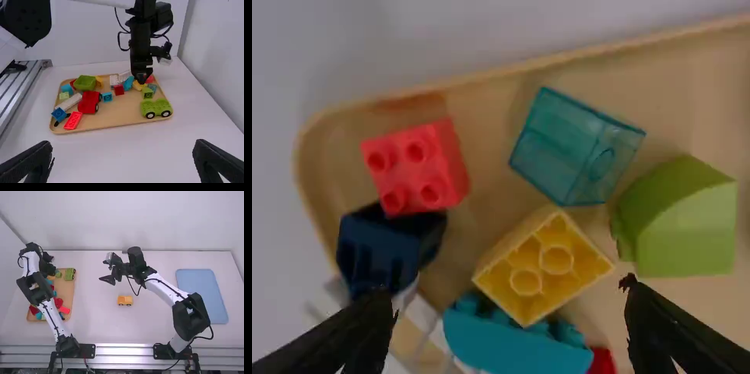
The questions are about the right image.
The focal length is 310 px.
Q1. Estimate how far from the lens the yellow block @ <544, 265> is. (in inches)
A1. 4.7 inches

Q2. what depth is the surface at <326, 353> at
(in inches)
A2. 2.4 inches

Q3. What's the spatial distance between the surface at <326, 353> and the yellow block @ <544, 265>? (in inches)
A3. 3.0 inches

Q4. How far off is the surface at <523, 340> from whoever took this picture? (in inches)
A4. 5.1 inches

Q5. For this image, is the camera closer to the red block @ <417, 166> or not, when compared with the surface at <453, 259>?
A5. yes

Q6. Calculate the distance from the dark blue block @ <380, 249> to the green block @ <680, 219>. (in inches)
A6. 4.3 inches

Q7. Please determine how far apart the surface at <432, 133> and the red block @ <417, 166> are. (in inches)
A7. 0.6 inches

